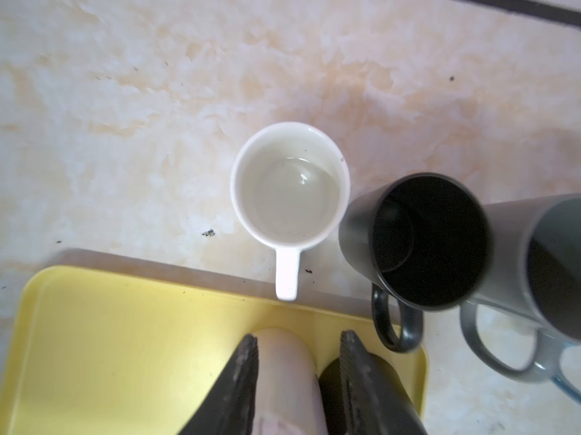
From the camera's viewpoint, on which side of the mug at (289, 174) is the black handle not located: right or left?
left
Pulled directly away from the camera, would the black handle lead the way ahead of the mug?
no
Going straight to the mug from the black handle, does the wrist move toward the image's left or right side?
left
Under the convention that brightness falls off with distance from the lens in a depth image, which object shows up more dimly, the black handle or the mug?
the mug
Which side edge, left or right, could the yellow tray at (122, 345) reach with the shorter sideways trip?
left
Does the left half of the photo contain less or more of the yellow tray at (122, 345) than the right half?
more
